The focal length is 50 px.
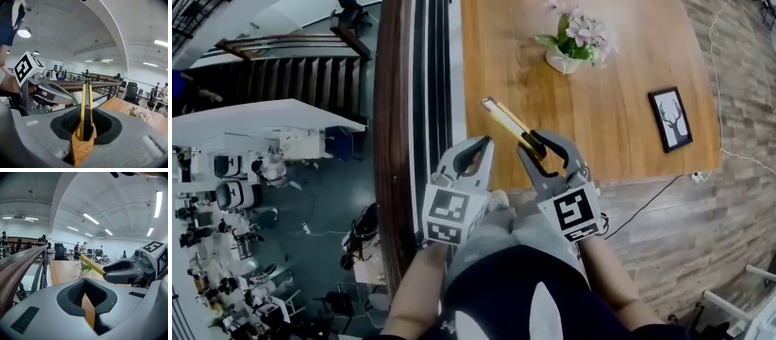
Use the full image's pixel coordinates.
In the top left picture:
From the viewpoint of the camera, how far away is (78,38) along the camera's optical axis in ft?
8.659

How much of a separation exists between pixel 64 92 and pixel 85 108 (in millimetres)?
76

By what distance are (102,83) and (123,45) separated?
161.2 centimetres

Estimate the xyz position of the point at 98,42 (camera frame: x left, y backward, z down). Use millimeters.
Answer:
(-972, -2752, -2876)

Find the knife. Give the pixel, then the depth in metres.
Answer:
[87,108], 0.111 metres

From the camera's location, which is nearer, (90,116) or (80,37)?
(90,116)

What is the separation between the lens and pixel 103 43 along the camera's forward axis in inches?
105.62

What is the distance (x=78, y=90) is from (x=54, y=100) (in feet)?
0.885

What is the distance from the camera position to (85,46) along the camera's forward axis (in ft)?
11.850

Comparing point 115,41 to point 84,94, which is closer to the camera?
point 84,94

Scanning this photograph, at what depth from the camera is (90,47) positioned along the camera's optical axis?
11.735 ft

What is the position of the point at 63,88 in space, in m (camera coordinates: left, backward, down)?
(0.124, -0.292, 0.027)

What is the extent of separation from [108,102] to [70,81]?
21.73 inches

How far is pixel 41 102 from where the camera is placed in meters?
0.139

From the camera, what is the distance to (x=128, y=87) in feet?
5.370

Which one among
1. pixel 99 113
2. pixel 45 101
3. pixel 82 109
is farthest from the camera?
pixel 45 101

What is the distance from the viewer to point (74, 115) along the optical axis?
0.277 ft

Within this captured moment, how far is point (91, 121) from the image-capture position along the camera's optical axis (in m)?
0.096
